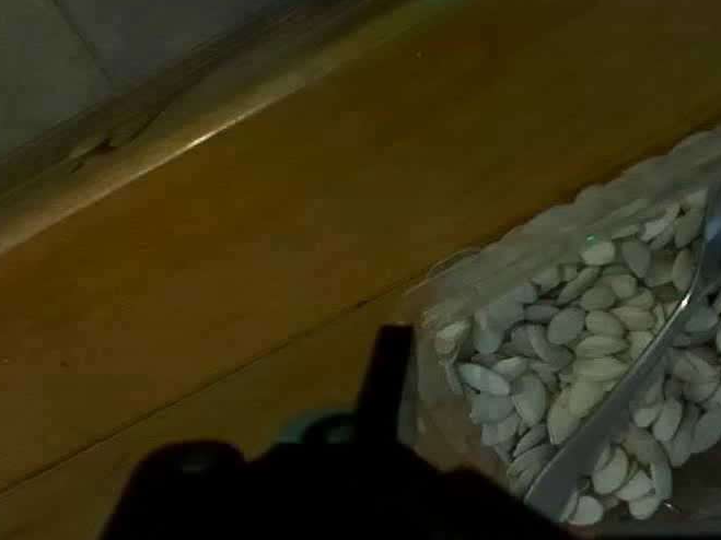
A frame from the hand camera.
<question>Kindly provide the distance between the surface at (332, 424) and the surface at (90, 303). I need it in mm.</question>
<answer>211 millimeters</answer>
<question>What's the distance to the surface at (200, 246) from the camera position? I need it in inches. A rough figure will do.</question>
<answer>12 inches</answer>
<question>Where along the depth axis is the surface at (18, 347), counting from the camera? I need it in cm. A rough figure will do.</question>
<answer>32 centimeters</answer>
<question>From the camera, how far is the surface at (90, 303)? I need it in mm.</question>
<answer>309 millimeters</answer>
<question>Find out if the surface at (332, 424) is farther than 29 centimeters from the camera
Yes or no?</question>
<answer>no</answer>
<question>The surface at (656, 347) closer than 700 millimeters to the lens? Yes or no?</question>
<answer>yes</answer>
